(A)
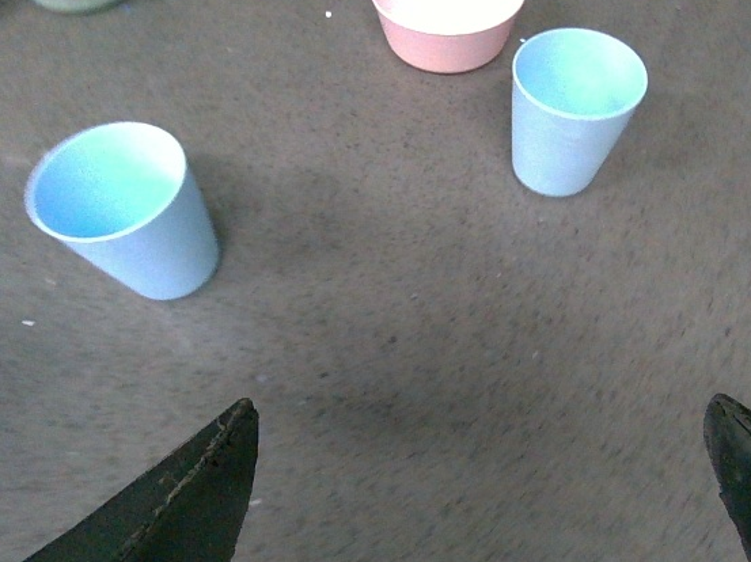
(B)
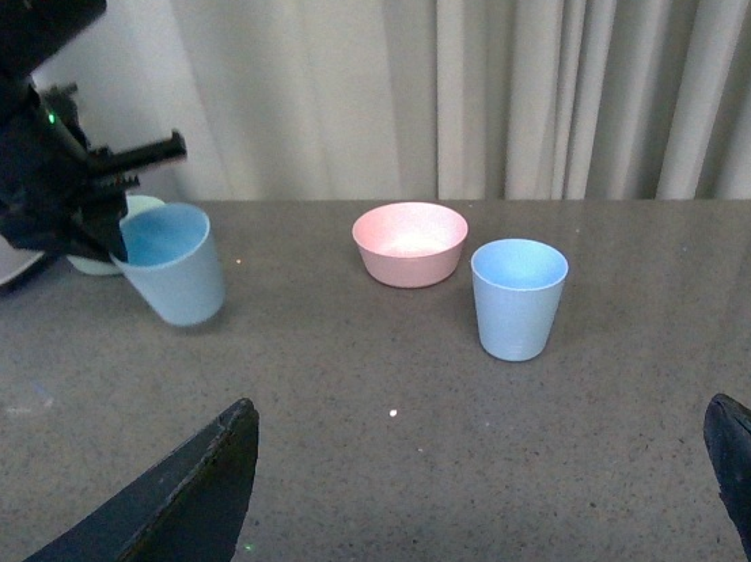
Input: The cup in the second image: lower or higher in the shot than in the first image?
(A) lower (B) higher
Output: A
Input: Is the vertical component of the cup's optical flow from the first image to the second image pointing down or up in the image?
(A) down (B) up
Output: A
